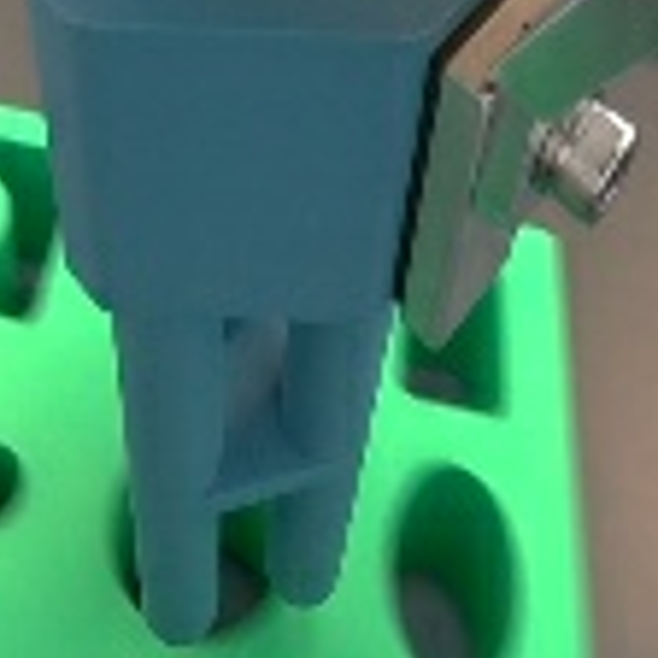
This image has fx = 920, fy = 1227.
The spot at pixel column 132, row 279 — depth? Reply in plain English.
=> The camera is 135 millimetres from the spot at pixel column 132, row 279.
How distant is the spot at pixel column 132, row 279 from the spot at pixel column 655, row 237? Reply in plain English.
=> About 340 millimetres apart.
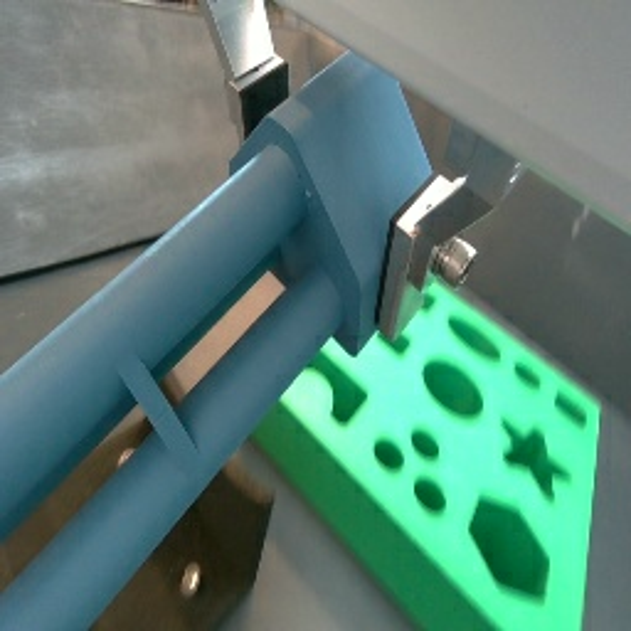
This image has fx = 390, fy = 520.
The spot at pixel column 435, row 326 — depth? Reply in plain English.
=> The camera is 365 millimetres from the spot at pixel column 435, row 326.
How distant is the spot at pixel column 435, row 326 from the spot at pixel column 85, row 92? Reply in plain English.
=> About 396 millimetres apart.
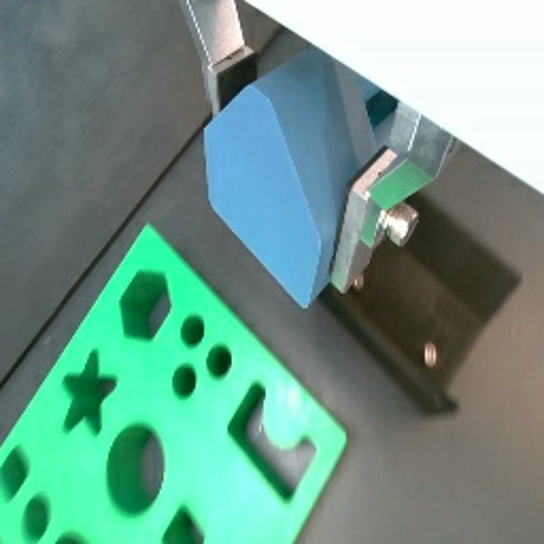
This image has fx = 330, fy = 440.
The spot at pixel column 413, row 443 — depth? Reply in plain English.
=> The camera is 270 millimetres from the spot at pixel column 413, row 443.
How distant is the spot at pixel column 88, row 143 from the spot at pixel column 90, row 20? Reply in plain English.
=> About 90 millimetres apart.
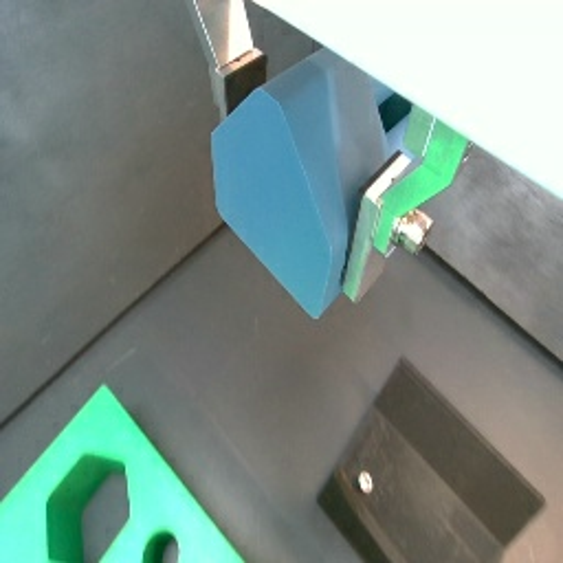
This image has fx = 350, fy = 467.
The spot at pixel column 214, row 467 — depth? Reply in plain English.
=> The camera is 273 millimetres from the spot at pixel column 214, row 467.
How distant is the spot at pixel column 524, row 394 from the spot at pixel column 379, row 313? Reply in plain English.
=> About 139 millimetres apart.
